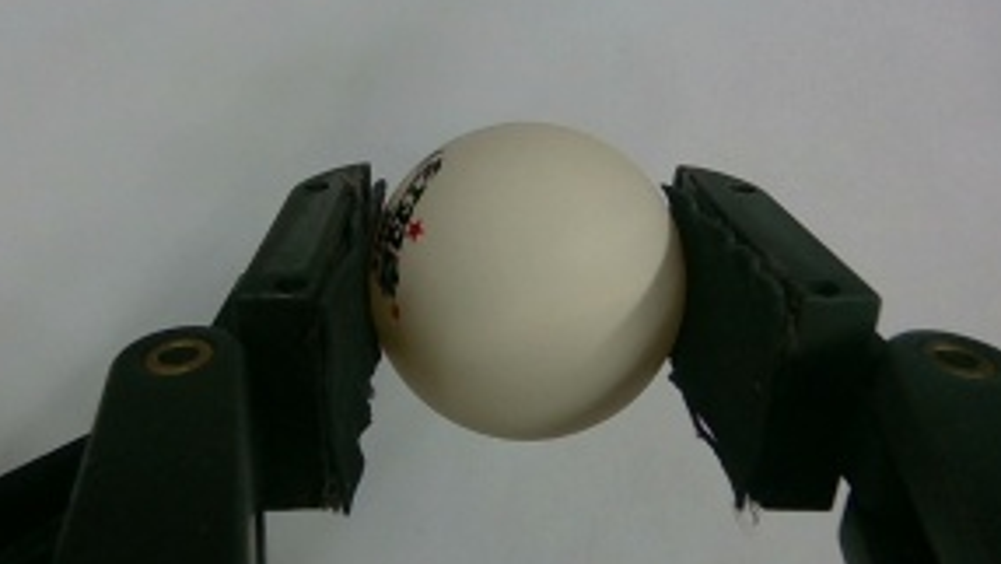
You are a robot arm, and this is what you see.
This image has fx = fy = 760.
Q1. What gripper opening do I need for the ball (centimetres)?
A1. 3.5 cm

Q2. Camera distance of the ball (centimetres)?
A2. 7.8 cm

